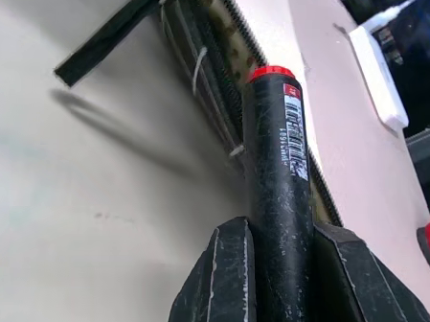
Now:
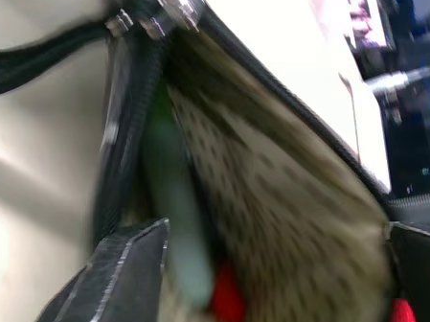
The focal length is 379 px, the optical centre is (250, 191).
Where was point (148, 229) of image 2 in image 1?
on the gripper
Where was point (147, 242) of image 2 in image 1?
on the gripper
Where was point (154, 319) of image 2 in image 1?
on the gripper
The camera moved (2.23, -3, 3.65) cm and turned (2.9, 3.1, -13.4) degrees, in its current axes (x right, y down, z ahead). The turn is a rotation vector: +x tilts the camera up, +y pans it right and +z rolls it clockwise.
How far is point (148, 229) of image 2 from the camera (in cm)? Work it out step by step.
Match in image 1: it moves with the camera, so can't triangulate
Depth ≈ 9.0 cm
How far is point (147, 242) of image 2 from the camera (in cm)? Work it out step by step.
Match in image 1: it moves with the camera, so can't triangulate
Depth ≈ 8.6 cm
